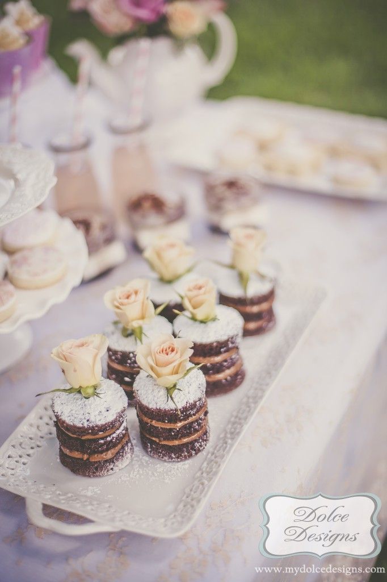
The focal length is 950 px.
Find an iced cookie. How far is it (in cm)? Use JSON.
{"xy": [37, 267], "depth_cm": 86.2}
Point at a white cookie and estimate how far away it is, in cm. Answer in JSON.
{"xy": [293, 159], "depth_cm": 114.9}
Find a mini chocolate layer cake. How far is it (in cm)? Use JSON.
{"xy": [93, 430], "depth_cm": 75.8}
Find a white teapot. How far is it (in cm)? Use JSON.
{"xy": [162, 69], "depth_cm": 115.8}
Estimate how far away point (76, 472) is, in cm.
78.1
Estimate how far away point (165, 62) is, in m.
1.158
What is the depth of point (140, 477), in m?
0.781
